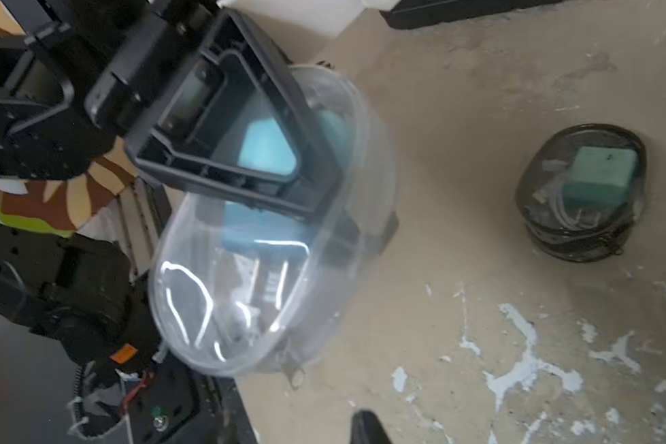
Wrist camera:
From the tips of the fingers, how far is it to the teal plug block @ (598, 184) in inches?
13.7 inches
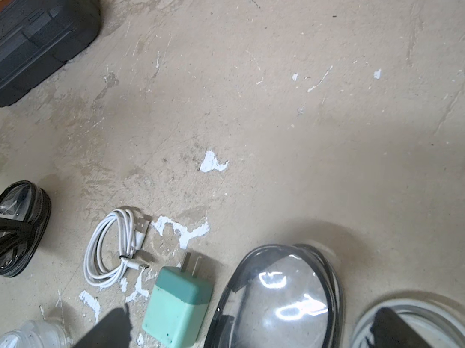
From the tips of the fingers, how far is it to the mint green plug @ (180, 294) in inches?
5.6 inches
